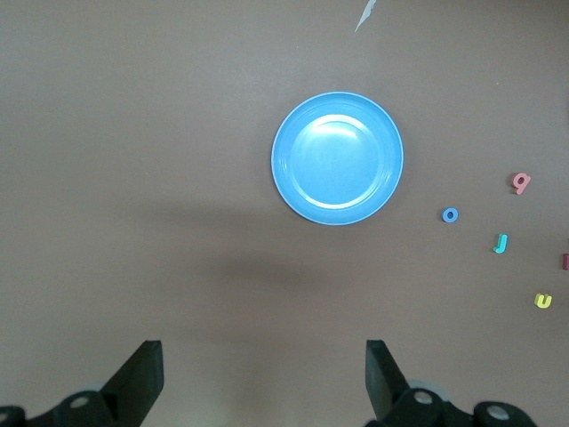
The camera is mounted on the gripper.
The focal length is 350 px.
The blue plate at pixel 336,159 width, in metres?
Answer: approximately 0.198 m
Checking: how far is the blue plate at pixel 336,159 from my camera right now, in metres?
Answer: approximately 0.530 m
